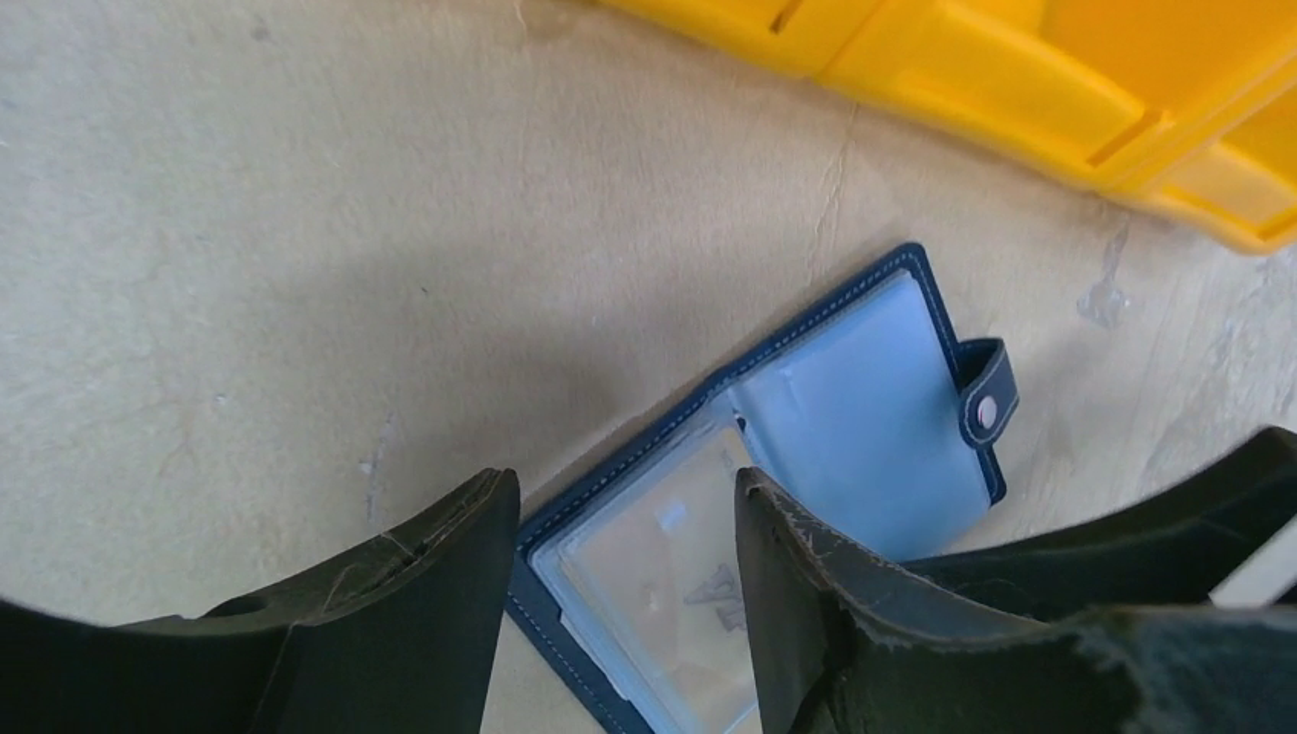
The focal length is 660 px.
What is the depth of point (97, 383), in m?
0.12
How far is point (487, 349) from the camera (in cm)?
15.6
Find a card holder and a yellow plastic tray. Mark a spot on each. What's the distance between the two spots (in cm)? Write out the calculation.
Card holder: at (861, 404), depth ~ 19.7 cm
Yellow plastic tray: at (1132, 92), depth ~ 18.7 cm
Offset across the image ~ 11.7 cm
Depth offset = 19.7 - 18.7 = 1.0 cm
Total distance = sqrt(offset across the image**2 + depth offset**2) = sqrt(11.7**2 + 1.0**2) = 11.7 cm
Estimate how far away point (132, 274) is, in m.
0.12
